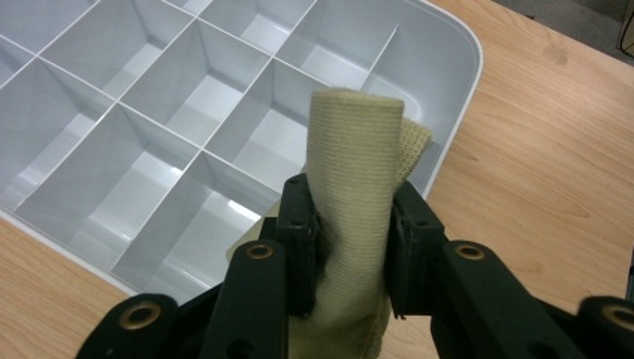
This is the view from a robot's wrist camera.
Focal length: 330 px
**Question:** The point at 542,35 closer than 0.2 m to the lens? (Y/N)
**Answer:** N.

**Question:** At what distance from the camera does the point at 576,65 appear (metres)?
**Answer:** 0.315 m.

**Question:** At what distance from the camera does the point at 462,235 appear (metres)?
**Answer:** 0.245 m.

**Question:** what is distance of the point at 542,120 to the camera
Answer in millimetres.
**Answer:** 288 mm.

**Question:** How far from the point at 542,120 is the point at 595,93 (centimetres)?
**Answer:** 7.0 cm.

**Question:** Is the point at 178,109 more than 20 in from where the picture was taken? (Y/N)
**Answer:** N.

